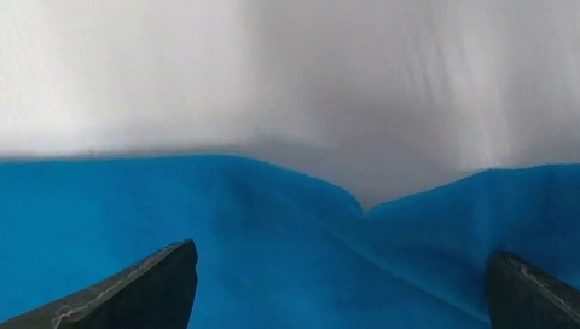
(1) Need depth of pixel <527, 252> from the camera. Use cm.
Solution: Approximately 13.6 centimetres
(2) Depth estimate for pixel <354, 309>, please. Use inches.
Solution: Approximately 6.3 inches
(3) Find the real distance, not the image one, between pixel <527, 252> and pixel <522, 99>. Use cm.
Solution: Approximately 4.2 centimetres
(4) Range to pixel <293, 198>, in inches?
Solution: Approximately 6.3 inches
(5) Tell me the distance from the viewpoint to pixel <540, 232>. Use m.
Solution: Approximately 0.134 metres
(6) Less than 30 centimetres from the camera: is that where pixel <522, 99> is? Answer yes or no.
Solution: Yes
